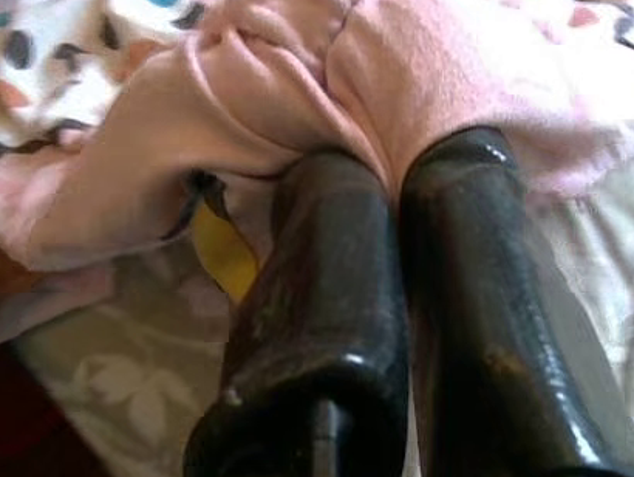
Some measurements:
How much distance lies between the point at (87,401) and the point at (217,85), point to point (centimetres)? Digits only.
40.5

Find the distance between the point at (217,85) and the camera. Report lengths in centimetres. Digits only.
9.9

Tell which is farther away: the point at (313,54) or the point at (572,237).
point at (572,237)

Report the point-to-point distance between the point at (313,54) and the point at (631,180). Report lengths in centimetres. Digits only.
41.7

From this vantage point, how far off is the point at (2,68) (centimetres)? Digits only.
39.2

